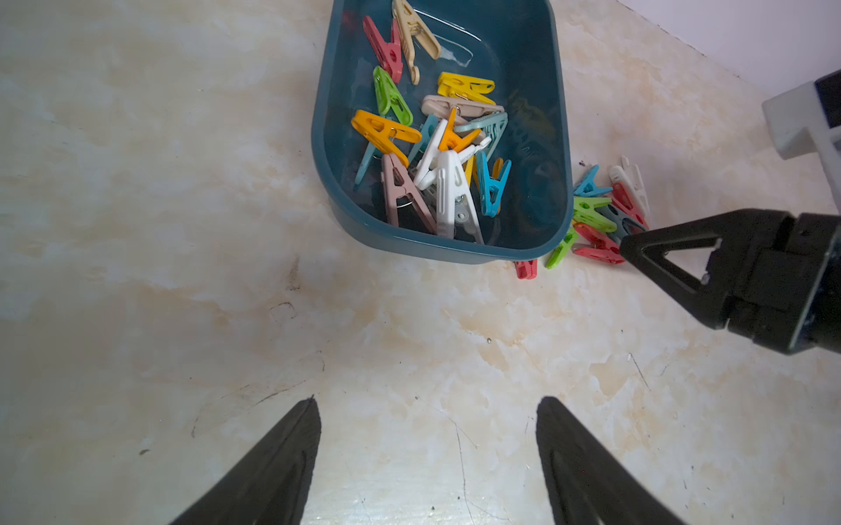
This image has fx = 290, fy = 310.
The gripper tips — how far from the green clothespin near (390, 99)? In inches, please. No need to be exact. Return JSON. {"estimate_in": 8}
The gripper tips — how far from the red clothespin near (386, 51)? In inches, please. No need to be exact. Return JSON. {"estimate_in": 10}
